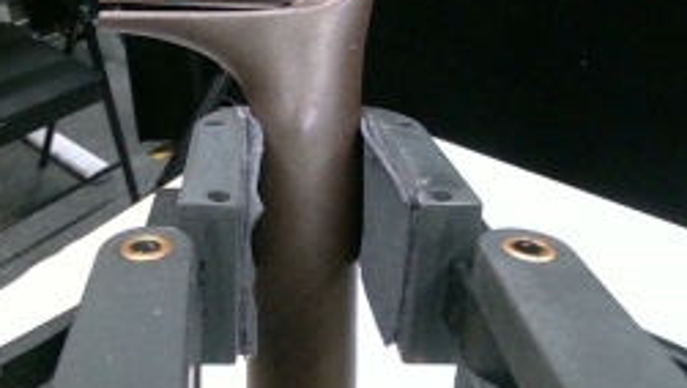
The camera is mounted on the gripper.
Prompt: Depth reading at point x=20, y=252?
[A] 123.6 centimeters
[B] 74.8 centimeters
[C] 45.2 centimeters
Response: [A]

Prompt: Find the distance between point x=340, y=47 and point x=20, y=252.
[A] 135.1 centimeters
[B] 266.7 centimeters
Response: [A]

Prompt: what depth is point x=436, y=1 at
[A] 215.6 centimeters
[B] 105.2 centimeters
Response: [B]

Prompt: Along the optical axis, what's the offset from point x=428, y=263 to point x=680, y=310?
[A] 13.4 centimeters
[B] 2.8 centimeters
[C] 29.1 centimeters
[D] 6.1 centimeters
Response: [C]

Prompt: From where this photo was taken, how far away is point x=310, y=64?
[A] 9.7 centimeters
[B] 2.0 centimeters
[C] 4.5 centimeters
Response: [A]

Prompt: Point x=162, y=66 and point x=340, y=47: which one is nearer to the camera?
[A] point x=162, y=66
[B] point x=340, y=47
Response: [B]

Prompt: If you stretched a string from point x=310, y=64 straight to point x=428, y=263, how long would it be?
[A] 8.3 centimeters
[B] 5.6 centimeters
[C] 3.7 centimeters
Response: [C]

